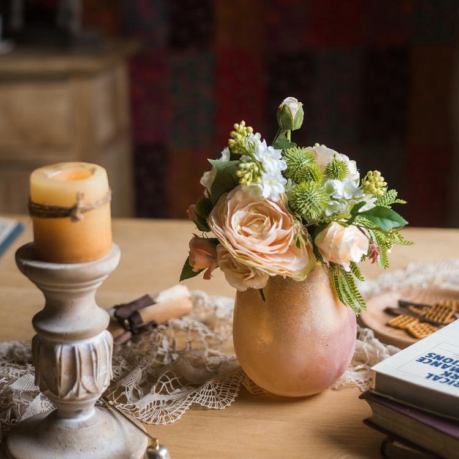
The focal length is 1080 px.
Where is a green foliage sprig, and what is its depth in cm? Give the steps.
Location: (346, 287)
Opposite edges: (330, 263), (360, 311)
Apparent size = √((360 - 330)² + (311 - 263)²) = 57 px
Real size ≈ 5.9 cm
Depth = focal length × real size / apparent size = 1080 × 5.9 / 57 = 111.8 cm
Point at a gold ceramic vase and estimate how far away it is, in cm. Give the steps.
Location: (294, 334)
Opposite edges: (234, 335), (355, 334)
Apparent size = √((355 - 234)² + (335 - 334)²) = 121 px
Real size ≈ 12.5 cm
Depth = focal length × real size / apparent size = 1080 × 12.5 / 121 = 111.6 cm
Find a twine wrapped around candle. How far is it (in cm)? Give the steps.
Location: (67, 210)
Opposite edges: (29, 213), (111, 200)
Apparent size = √((111 - 29)² + (213 - 200)²) = 83 px
Real size ≈ 7.5 cm
Depth = focal length × real size / apparent size = 1080 × 7.5 / 83 = 97.6 cm
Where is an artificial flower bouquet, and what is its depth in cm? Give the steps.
Location: (291, 213)
Opposite edges: (191, 205), (404, 224)
Apparent size = √((404 - 191)² + (224 - 205)²) = 214 px
Real size ≈ 21.3 cm
Depth = focal length × real size / apparent size = 1080 × 21.3 / 214 = 107.5 cm
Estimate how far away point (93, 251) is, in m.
0.99
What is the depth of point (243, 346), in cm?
114.4
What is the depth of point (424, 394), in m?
1.04
